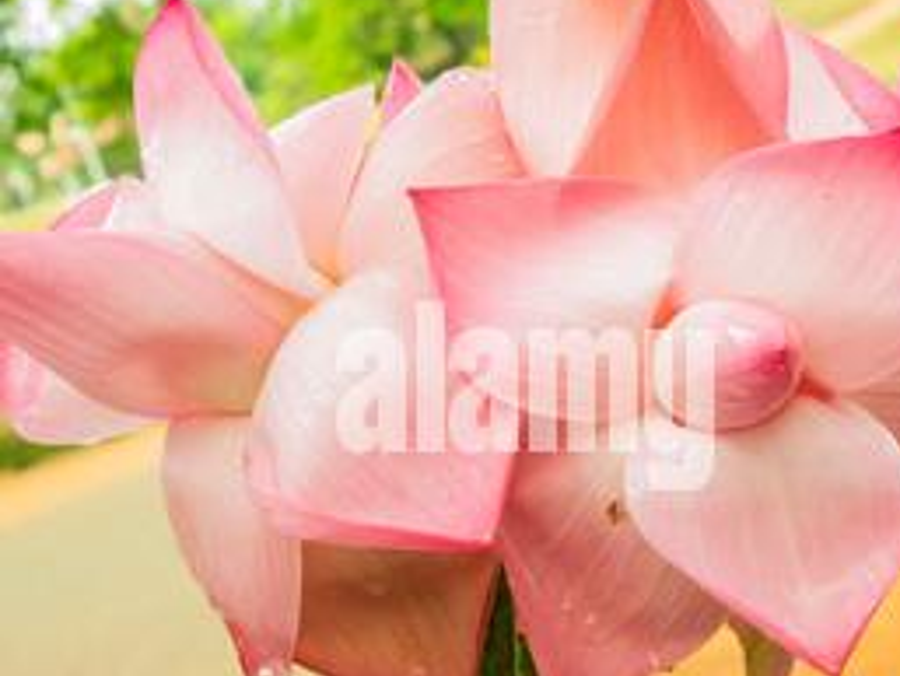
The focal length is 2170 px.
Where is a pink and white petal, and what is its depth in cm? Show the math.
Pixel: (211, 152)
Opposite edges: (155, 19), (292, 292)
Apparent span = √((292 - 155)² + (292 - 19)²) = 305 px
Actual span ≈ 8.9 cm
Distance from the camera = focal length · actual span / apparent span = 2170 · 8.9 / 305 = 63.3 cm
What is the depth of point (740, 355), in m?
0.582
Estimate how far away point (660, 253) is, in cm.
60.2
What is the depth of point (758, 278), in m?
0.593
